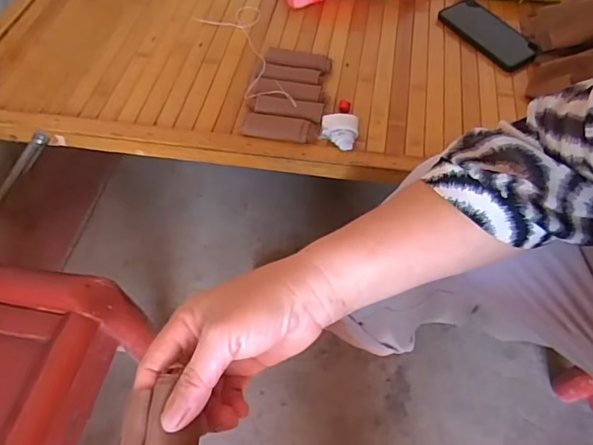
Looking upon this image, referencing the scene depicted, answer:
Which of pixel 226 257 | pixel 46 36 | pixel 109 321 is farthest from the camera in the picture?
pixel 226 257

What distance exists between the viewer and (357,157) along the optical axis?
0.596 m

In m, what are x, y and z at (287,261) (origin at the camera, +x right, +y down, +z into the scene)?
(-0.005, 0.025, 0.313)

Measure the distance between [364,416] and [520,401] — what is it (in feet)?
0.809

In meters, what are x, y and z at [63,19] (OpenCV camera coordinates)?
(-0.356, -0.316, 0.751)

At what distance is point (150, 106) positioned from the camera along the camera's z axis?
66.3cm

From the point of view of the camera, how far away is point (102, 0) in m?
0.779

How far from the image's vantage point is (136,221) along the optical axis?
3.007 feet

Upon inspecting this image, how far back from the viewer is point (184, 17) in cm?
75.7

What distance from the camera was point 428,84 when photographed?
68.0 centimetres

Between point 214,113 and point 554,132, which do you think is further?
point 214,113

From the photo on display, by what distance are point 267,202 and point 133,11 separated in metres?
0.400

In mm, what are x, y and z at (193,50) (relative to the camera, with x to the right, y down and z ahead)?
(-155, -266, 724)

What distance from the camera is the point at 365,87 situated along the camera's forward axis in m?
0.679

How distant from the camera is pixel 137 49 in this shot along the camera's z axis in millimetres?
719

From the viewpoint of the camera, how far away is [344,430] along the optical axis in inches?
28.65

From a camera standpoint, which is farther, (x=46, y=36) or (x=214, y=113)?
(x=46, y=36)

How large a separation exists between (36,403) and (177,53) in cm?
49.3

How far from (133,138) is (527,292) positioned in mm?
505

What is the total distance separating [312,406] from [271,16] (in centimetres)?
62.2

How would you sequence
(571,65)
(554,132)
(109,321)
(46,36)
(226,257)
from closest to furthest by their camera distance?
(554,132), (109,321), (571,65), (46,36), (226,257)

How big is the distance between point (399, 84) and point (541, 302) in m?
0.408

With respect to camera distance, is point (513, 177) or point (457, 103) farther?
point (457, 103)
